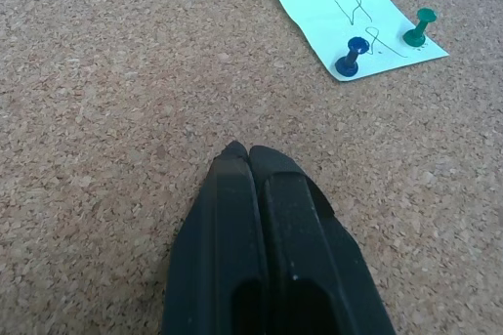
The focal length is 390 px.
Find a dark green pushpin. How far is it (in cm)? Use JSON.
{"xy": [419, 26], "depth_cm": 13.9}
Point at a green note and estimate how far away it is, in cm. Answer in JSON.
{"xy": [349, 1], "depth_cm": 15.8}
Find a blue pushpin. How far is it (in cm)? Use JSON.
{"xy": [353, 59], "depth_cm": 12.7}
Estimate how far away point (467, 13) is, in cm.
16.3
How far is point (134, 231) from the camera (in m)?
0.092
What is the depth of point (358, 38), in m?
0.123
